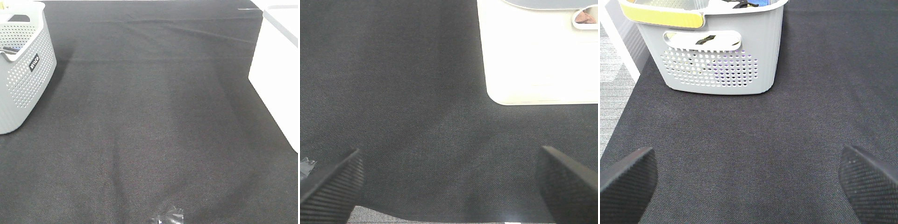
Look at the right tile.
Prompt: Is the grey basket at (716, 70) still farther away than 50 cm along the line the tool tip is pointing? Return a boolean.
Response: false

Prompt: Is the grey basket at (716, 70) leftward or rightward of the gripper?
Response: left

